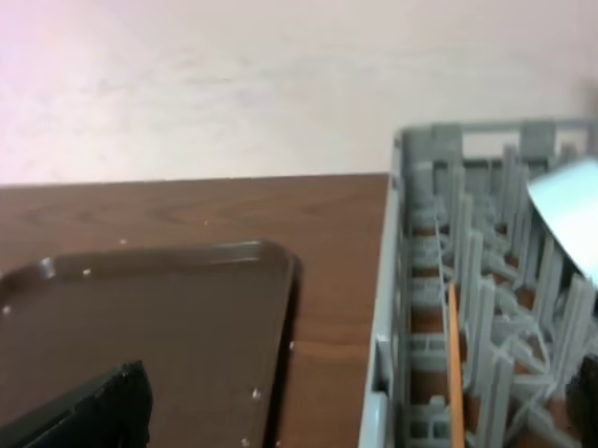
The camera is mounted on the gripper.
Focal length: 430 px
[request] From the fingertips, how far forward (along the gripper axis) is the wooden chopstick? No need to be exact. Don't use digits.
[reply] sixteen centimetres
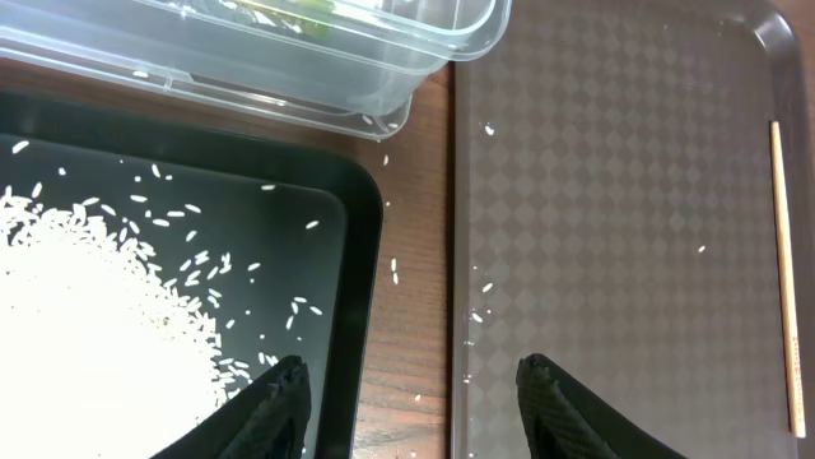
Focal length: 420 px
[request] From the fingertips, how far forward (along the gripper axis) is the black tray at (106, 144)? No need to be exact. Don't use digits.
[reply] eleven centimetres
